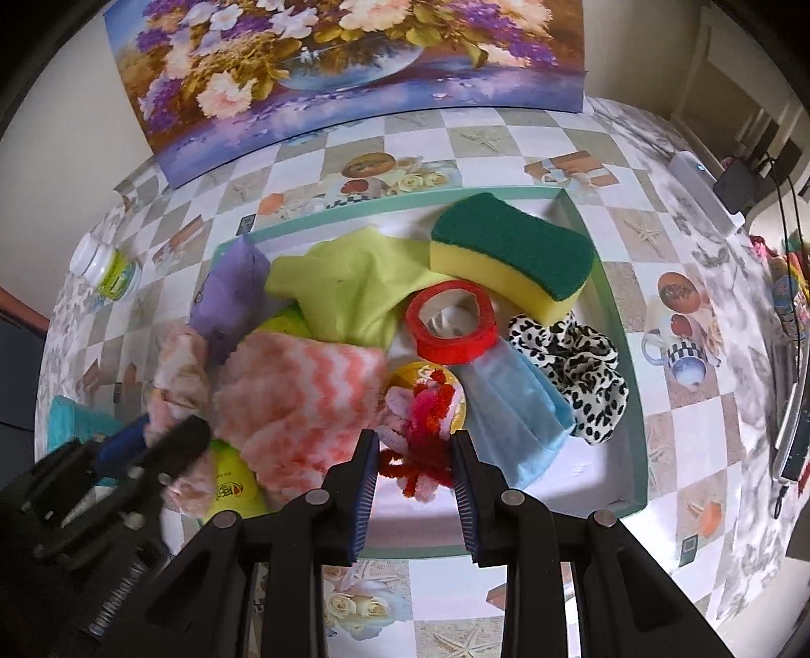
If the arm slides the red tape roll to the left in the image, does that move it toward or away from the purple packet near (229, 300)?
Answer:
Toward
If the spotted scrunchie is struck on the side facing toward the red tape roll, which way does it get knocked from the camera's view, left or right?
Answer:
Right
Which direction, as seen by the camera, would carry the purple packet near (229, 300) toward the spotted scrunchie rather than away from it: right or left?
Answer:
Right
